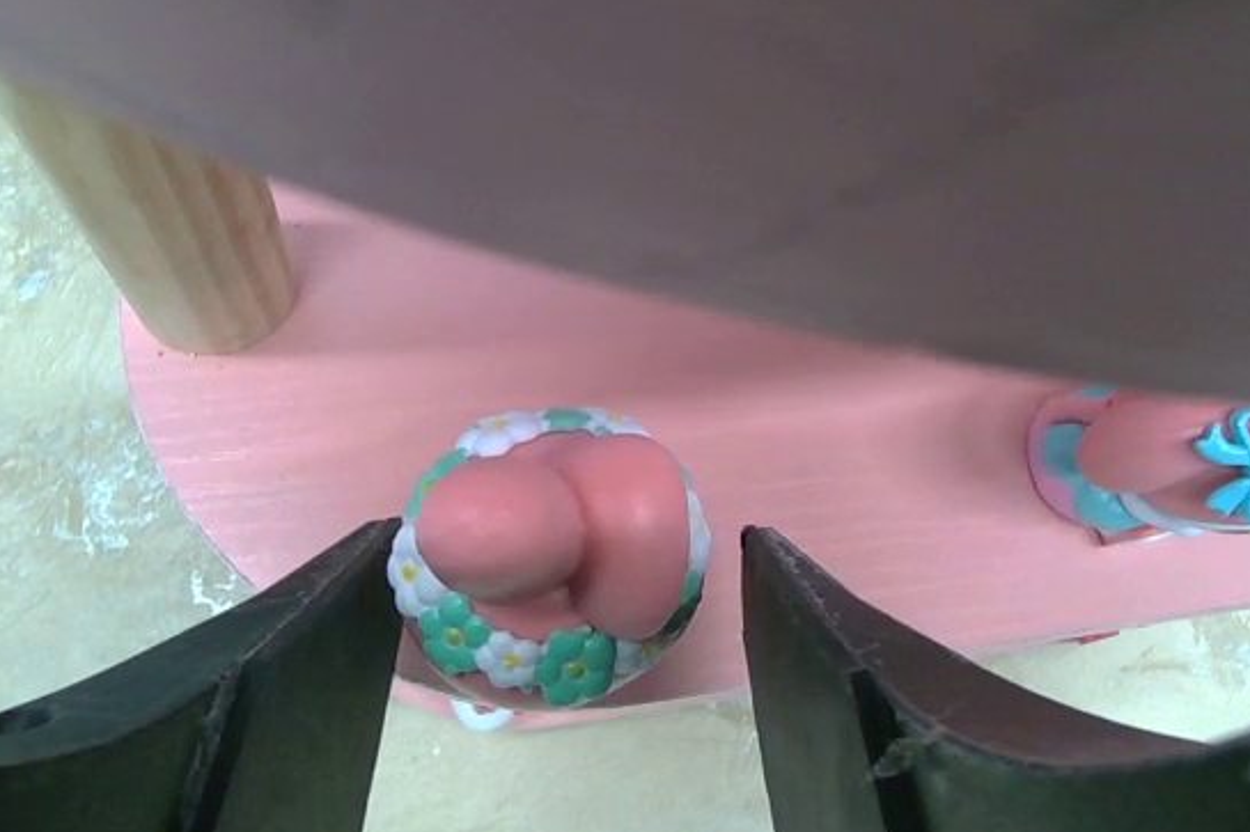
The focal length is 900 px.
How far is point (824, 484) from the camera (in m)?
0.18
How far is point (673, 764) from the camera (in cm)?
33.7
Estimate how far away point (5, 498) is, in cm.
33.2
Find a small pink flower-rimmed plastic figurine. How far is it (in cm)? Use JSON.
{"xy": [547, 567], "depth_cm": 9.9}
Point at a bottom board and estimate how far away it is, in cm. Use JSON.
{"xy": [877, 457], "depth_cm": 18.4}
